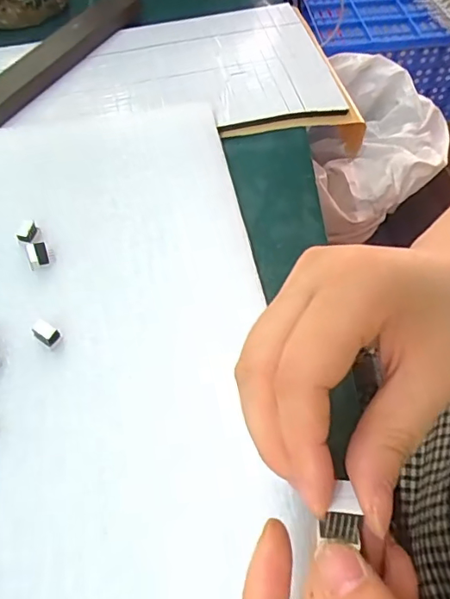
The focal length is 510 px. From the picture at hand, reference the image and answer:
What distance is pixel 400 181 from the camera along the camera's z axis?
0.746 meters

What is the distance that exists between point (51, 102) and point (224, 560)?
1.036ft

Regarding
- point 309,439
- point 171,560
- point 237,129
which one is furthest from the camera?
point 237,129

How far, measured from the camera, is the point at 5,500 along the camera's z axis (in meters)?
0.213

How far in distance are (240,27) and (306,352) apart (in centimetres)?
35.6

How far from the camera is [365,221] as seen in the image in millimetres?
725

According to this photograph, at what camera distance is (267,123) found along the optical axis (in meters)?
0.355

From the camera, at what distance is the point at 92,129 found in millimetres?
339

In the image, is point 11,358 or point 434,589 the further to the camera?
point 434,589

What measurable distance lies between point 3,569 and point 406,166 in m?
0.715

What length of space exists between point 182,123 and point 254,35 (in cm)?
13.5

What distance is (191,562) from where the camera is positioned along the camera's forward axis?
20.8cm

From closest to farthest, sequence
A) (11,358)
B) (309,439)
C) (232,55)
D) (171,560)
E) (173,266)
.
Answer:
(309,439) < (171,560) < (11,358) < (173,266) < (232,55)

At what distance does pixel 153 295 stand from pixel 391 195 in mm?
571

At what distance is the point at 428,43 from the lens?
3.167 feet

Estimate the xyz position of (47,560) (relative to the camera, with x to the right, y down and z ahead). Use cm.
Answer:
(-6.9, 10.0, 20.3)

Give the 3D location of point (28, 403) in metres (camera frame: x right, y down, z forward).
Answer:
(-0.091, 0.048, 0.235)

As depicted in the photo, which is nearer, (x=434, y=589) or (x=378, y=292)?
(x=378, y=292)

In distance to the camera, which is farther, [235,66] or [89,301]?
[235,66]

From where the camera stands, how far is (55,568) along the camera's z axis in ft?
0.662

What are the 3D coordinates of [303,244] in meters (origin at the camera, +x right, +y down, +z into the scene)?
(0.047, -0.034, 0.306)

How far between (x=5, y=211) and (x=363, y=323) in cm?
22.0

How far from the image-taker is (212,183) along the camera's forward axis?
12.21 inches
